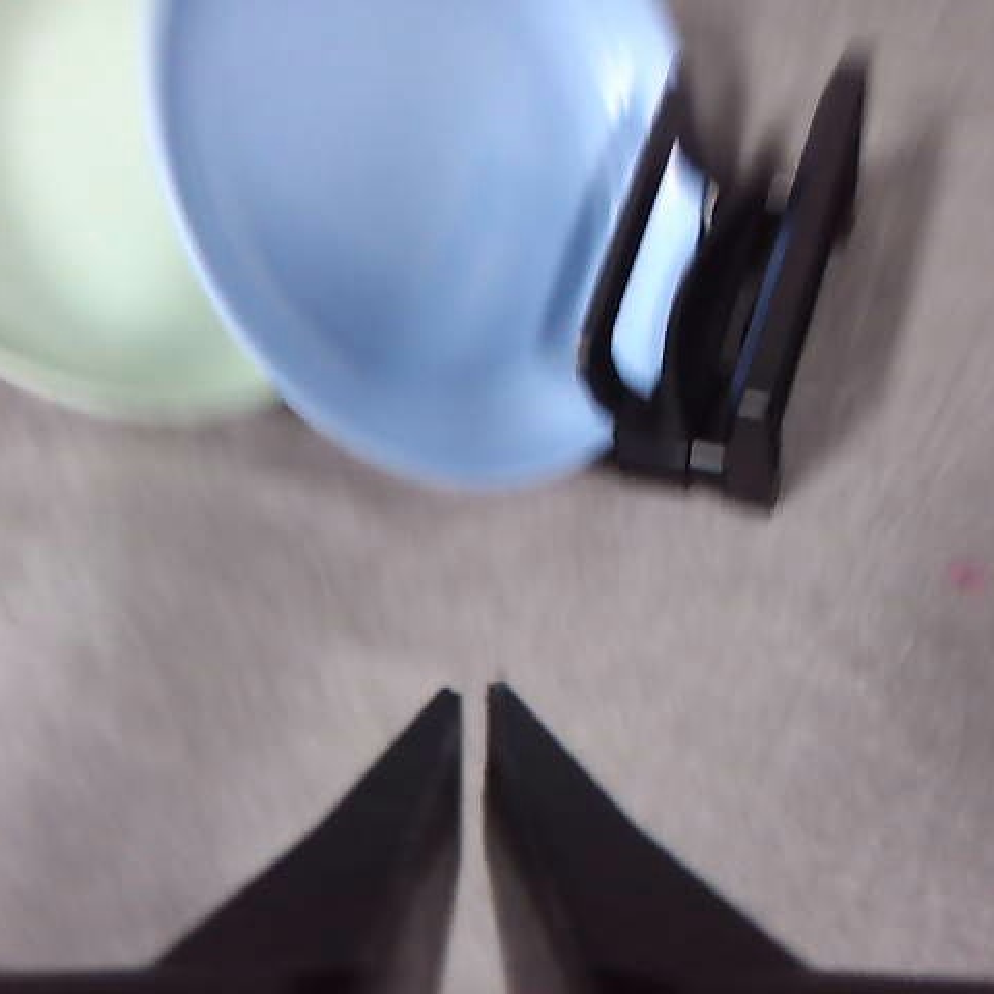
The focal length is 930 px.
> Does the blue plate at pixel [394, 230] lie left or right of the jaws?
left
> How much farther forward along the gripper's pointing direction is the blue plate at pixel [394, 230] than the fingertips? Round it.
roughly 0.19 meters
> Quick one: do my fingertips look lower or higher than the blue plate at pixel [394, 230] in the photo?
lower
